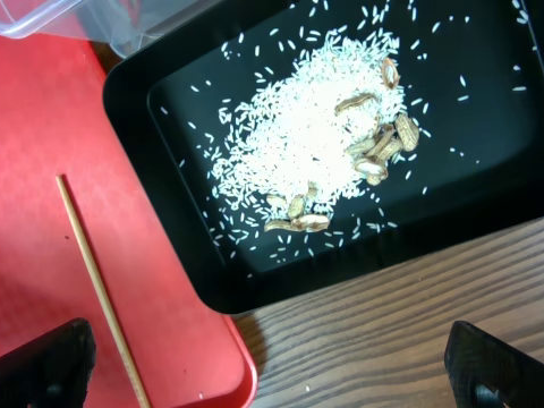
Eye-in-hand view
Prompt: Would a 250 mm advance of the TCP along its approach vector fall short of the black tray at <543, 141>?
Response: no

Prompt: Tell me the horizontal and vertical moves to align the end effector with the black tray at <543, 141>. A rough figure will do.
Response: 172 mm to the right and 11 mm up, roughly.

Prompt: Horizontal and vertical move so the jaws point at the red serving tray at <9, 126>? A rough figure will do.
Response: 221 mm to the left and 3 mm up to line up with the red serving tray at <9, 126>.

